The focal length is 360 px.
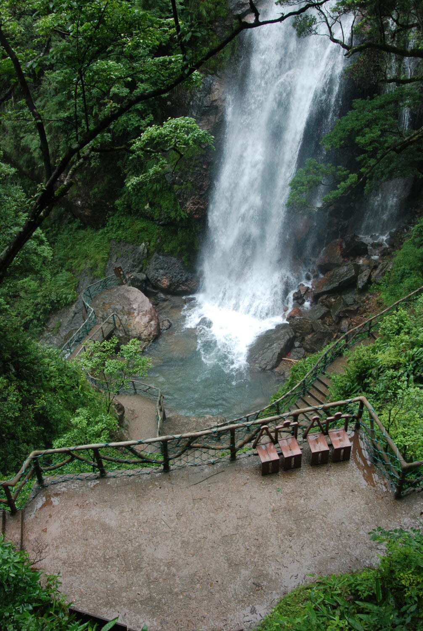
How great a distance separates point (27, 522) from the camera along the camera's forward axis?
5129 millimetres

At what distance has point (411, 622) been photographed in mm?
3400

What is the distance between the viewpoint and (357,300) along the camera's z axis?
50.0 ft

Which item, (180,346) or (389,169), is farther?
(180,346)

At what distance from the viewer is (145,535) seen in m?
4.94

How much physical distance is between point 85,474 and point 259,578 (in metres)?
2.96

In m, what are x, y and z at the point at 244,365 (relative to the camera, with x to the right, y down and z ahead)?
(1.37, 2.09, 15.25)

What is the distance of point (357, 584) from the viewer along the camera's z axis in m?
3.94

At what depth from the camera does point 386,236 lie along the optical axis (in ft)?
55.6

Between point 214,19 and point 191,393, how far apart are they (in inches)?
692

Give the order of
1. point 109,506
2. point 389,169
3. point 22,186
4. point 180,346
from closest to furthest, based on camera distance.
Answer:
point 109,506 < point 389,169 < point 180,346 < point 22,186

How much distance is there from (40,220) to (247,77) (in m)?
16.1

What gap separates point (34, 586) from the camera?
3787mm

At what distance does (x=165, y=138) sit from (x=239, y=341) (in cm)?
910

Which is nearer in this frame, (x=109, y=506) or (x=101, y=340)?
(x=109, y=506)

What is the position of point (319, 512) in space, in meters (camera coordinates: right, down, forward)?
(1.49, 2.72, 5.02)

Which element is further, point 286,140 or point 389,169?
point 286,140

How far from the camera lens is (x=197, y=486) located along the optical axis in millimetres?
5480

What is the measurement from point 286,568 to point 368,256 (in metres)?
14.6

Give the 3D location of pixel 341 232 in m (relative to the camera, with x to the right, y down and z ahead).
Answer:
(6.50, -4.13, 18.17)

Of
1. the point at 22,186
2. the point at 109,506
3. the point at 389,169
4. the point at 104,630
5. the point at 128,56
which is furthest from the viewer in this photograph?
the point at 22,186

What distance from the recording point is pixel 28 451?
7766 millimetres

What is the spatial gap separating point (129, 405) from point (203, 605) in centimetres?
875
